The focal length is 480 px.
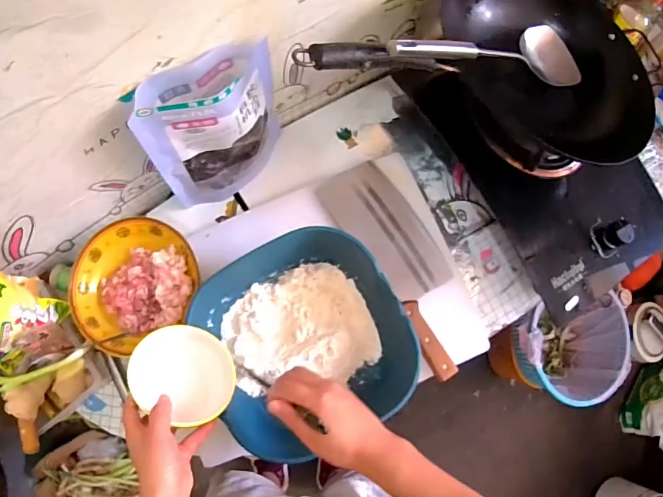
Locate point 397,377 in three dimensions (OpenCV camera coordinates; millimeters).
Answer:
(85, 158, 579)

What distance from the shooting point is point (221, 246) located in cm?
65.2

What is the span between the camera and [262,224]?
669 millimetres

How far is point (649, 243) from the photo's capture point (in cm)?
63.2

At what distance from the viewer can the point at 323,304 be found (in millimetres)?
630

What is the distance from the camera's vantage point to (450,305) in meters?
0.656

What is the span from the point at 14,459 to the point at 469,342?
110.2 centimetres

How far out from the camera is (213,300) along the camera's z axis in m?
0.593

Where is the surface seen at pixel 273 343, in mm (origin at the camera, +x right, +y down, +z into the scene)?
(-76, 125, 616)

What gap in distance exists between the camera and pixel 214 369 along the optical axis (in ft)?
1.558

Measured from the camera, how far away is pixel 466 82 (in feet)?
2.102

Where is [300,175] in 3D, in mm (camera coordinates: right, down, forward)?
(-43, -110, 712)

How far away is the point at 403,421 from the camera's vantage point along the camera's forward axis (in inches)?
51.61

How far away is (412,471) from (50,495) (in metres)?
1.088

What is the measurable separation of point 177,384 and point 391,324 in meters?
0.276
